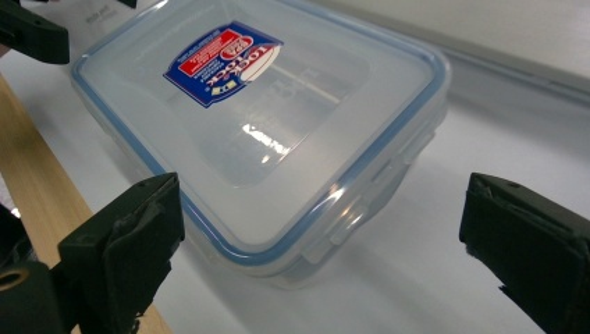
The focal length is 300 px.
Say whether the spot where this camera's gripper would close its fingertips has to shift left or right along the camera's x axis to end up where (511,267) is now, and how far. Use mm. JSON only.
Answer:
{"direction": "right", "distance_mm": 45}

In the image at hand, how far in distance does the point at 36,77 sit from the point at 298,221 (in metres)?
0.364

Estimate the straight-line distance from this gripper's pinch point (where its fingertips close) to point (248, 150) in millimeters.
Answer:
33

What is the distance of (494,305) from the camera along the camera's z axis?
13.5 cm

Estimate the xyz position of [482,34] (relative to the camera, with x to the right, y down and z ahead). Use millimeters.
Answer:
(126, -89, 200)

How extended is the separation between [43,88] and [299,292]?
12.96 inches

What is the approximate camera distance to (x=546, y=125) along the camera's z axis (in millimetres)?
173

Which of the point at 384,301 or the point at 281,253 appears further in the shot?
the point at 384,301

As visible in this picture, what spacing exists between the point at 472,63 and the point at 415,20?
52 mm

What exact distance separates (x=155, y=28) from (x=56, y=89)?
0.621ft

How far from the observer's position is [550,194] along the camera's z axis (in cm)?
15.4

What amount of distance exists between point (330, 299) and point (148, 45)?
17.6 centimetres

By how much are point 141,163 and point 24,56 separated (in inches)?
13.36

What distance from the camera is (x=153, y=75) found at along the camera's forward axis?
0.162 m

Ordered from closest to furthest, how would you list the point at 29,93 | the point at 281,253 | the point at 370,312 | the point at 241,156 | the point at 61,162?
1. the point at 281,253
2. the point at 241,156
3. the point at 370,312
4. the point at 61,162
5. the point at 29,93

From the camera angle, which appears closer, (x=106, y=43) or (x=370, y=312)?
(x=370, y=312)

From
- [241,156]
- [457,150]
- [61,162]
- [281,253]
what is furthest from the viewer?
[61,162]

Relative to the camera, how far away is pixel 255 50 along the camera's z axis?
154 millimetres

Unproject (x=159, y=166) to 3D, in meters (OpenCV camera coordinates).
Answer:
(-0.058, -0.001, 0.130)

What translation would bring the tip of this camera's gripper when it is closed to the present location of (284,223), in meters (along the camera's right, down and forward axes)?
(-0.012, 0.011, -0.007)

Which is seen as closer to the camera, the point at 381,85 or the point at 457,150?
the point at 381,85

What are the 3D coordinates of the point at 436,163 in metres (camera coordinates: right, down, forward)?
(0.084, -0.003, 0.177)

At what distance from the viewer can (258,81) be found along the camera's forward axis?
14.3 centimetres

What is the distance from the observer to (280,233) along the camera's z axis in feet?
0.341

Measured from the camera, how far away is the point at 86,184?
227mm

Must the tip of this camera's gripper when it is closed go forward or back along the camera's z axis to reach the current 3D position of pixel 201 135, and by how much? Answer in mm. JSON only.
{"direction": "forward", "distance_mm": 21}

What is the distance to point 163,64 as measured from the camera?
0.165 meters
